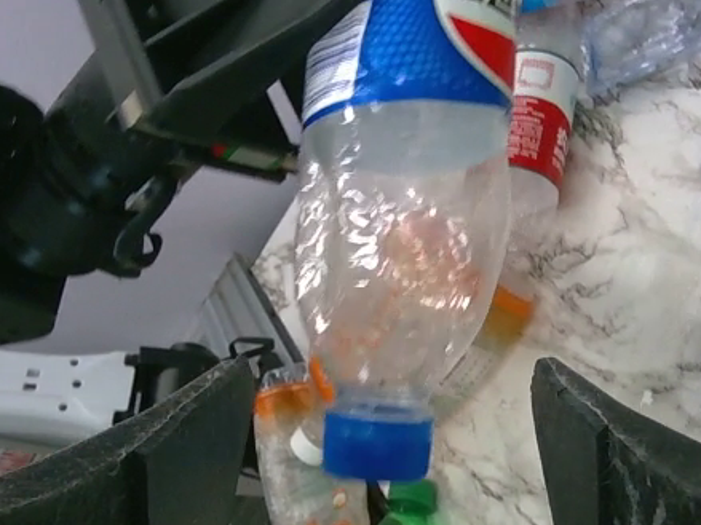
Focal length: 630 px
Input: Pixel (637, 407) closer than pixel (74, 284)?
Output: Yes
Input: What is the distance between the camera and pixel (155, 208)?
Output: Approx. 26.6 centimetres
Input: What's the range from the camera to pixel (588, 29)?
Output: Approx. 41.0 centimetres
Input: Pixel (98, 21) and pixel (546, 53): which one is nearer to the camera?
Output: Pixel (98, 21)
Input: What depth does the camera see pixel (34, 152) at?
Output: Approx. 25.5 centimetres
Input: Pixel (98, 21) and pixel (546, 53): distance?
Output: Approx. 29.5 centimetres
